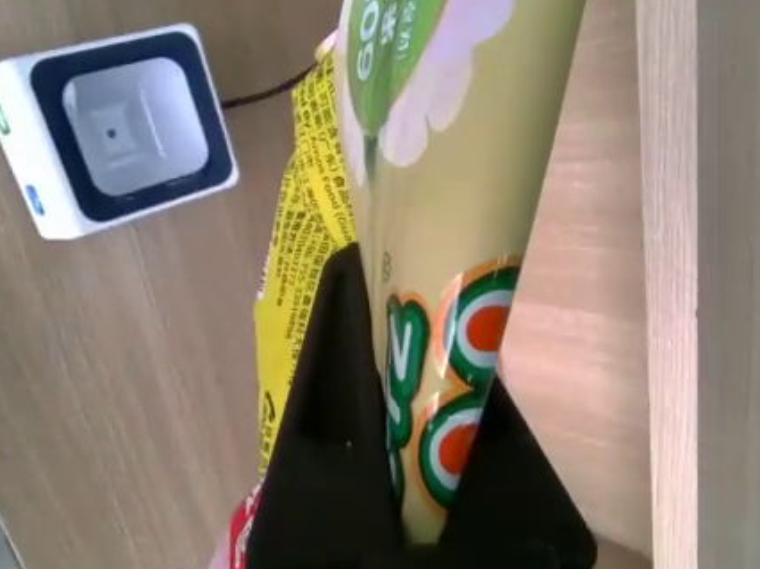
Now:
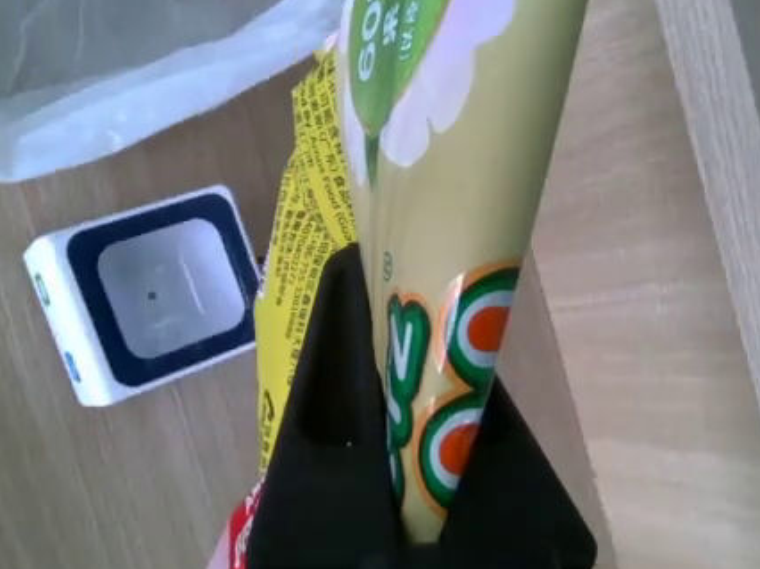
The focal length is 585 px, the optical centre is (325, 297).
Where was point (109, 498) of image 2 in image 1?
[71, 329]
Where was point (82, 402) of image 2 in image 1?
[44, 235]
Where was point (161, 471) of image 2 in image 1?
[120, 307]
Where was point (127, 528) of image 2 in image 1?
[88, 357]
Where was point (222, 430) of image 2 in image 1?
[178, 273]
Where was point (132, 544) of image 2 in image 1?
[93, 371]
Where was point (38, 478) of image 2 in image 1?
[1, 308]
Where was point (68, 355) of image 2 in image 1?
[30, 188]
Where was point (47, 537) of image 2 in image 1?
[12, 362]
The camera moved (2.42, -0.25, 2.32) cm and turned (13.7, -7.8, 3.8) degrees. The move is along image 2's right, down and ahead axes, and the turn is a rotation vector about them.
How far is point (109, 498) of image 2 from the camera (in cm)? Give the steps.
In image 1: (71, 329)
Lens distortion: small
With the camera's turn undone = (71, 329) rotated by (-13.7, 7.8, -3.8) degrees = (159, 483)
Disparity in x = 159 - 109 = 50 px
Pixels from centre = 159 - 325 = -166 px
Depth = (focal length · move right - pixels from centre · move ahead) / disparity = (585 · 2.42 - (-166) · 2.32) / 50 = (1415.7 - (-385.12)) / 50 = 1800.82 / 50 = 36.0 cm
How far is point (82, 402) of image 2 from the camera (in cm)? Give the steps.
In image 1: (44, 235)
Lens distortion: small
With the camera's turn undone = (44, 235) rotated by (-13.7, 7.8, -3.8) degrees = (136, 391)
Disparity in x = 136 - 82 = 54 px
Pixels from centre = 136 - 325 = -189 px
Depth = (focal length · move right - pixels from centre · move ahead) / disparity = (585 · 2.42 - (-189) · 2.32) / 54 = (1415.7 - (-438.48)) / 54 = 1854.18 / 54 = 34.3 cm
